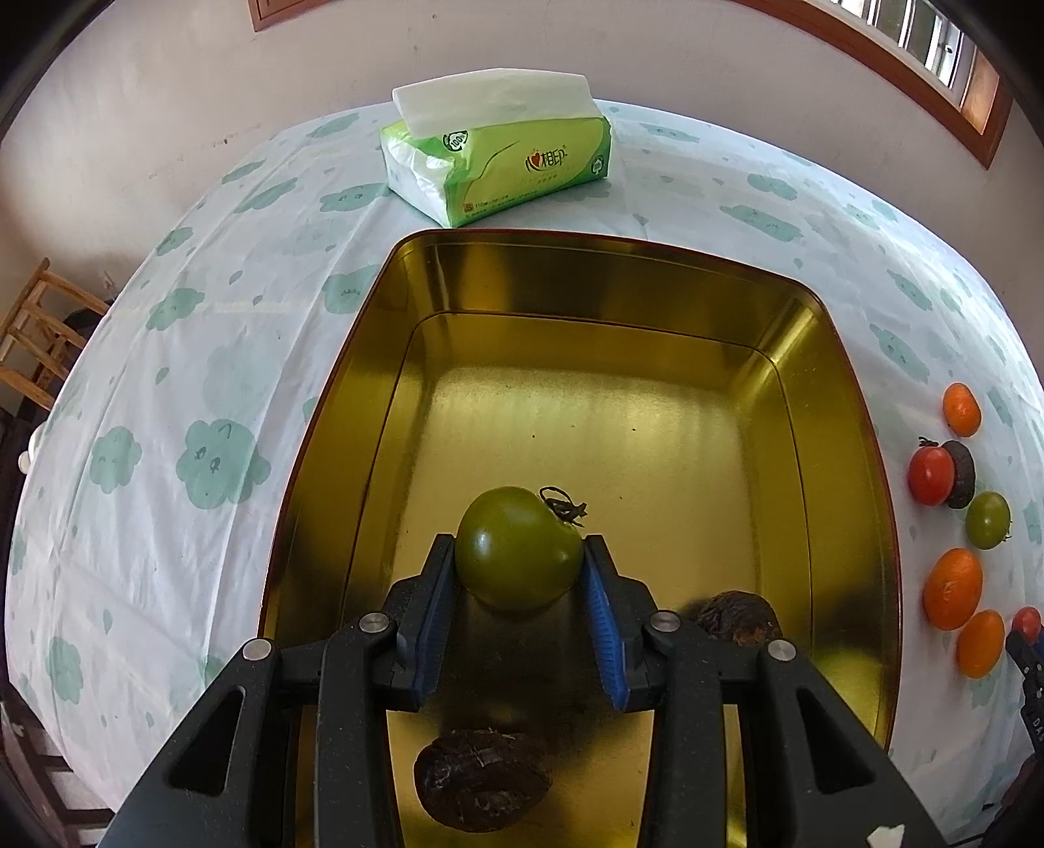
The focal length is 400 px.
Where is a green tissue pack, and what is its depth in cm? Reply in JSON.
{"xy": [498, 156], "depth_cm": 18.5}
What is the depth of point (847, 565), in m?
0.102
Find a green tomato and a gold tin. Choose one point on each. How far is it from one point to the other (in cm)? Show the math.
Green tomato: pixel (517, 546), depth ≈ 10.0 cm
Gold tin: pixel (842, 418), depth ≈ 11.4 cm
Gap in the image plane ≈ 12.6 cm
Depth gap = 11.4 − 10.0 = 1.4 cm
Total distance = √(gap in the image plane² + depth gap²) = √(12.6² + 1.4²) = 12.7 cm
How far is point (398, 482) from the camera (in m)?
0.144
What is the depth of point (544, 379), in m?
0.163
